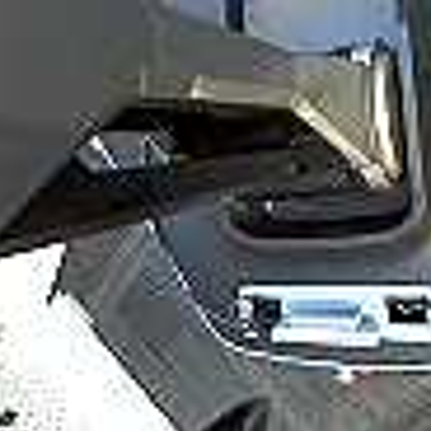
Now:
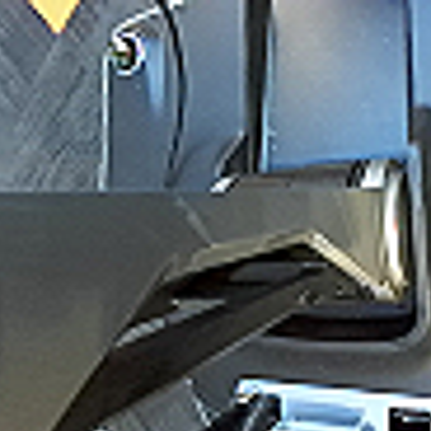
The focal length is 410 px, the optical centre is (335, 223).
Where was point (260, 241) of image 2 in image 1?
[240, 88]
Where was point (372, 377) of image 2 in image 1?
[368, 270]
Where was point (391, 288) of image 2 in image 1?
[385, 175]
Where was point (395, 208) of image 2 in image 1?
[385, 94]
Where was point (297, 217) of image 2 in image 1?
[279, 73]
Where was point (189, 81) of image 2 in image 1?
out of view
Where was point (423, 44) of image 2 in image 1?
out of view
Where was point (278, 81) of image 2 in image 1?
out of view
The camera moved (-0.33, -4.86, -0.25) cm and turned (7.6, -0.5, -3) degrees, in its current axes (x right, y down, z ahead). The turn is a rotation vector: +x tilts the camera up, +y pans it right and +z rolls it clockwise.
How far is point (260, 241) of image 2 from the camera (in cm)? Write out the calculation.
In image 1: (240, 88)
Lens distortion: small
With the camera's turn undone = (240, 88) rotated by (-7.6, 0.5, 3) degrees = (252, 142)
Disparity in y = 142 - 241 = -99 px
Pixels from centre = 142 - 223 = -81 px
Depth = (focal length * move down - pixels from centre * move ahead) / disparity = (410 * (-4.86) - (-81) * (-0.25)) / (-99) = (-1992.6 - 20.25) / (-99) = -2012.85 / (-99) = 20.3 cm
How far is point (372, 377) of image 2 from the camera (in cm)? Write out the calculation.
In image 1: (368, 270)
Lens distortion: small
With the camera's turn undone = (368, 270) rotated by (-7.6, 0.5, 3) degrees = (368, 328)
Disparity in y = 328 - 377 = -49 px
Pixels from centre = 328 - 223 = 105 px
Depth = (focal length * move down - pixels from centre * move ahead) / disparity = (410 * (-4.86) - 105 * (-0.25)) / (-49) = (-1992.6 - (-26.25)) / (-49) = -1966.35 / (-49) = 40.1 cm
